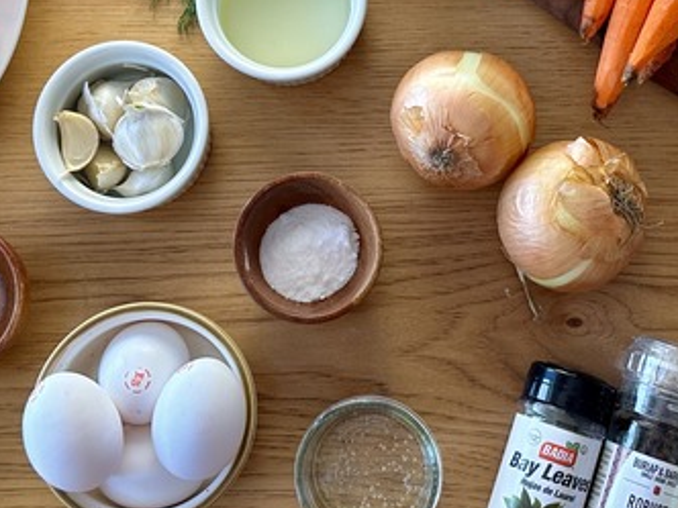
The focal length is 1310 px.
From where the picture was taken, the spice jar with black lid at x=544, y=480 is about 24.4 inches away.
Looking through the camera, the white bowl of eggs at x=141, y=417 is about 24.9 inches away.
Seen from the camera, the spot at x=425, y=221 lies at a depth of 26.7 inches.
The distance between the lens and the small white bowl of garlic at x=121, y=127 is 25.3 inches.
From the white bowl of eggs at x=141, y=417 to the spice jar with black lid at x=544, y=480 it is 7.7 inches.
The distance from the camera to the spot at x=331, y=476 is 26.1 inches.
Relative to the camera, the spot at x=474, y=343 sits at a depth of 26.3 inches.
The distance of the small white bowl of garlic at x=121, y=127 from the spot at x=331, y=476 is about 8.0 inches.
